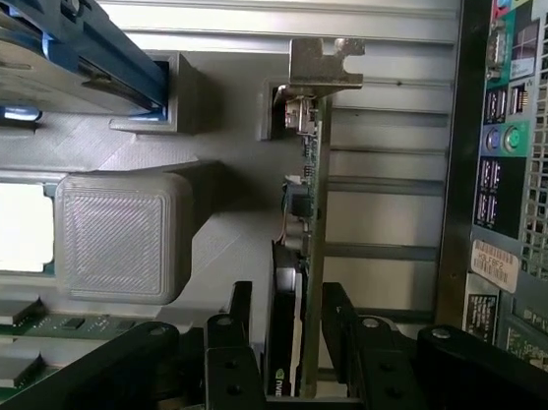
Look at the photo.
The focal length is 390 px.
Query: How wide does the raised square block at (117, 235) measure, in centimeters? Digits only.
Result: 2.9
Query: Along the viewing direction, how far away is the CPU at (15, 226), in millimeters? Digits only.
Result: 212
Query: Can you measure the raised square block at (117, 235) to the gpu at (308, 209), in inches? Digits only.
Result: 3.3
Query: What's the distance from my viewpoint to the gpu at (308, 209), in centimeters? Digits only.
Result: 15.0
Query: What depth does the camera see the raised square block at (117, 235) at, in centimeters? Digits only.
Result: 8.2
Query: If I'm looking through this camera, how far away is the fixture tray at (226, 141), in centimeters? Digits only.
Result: 22.1
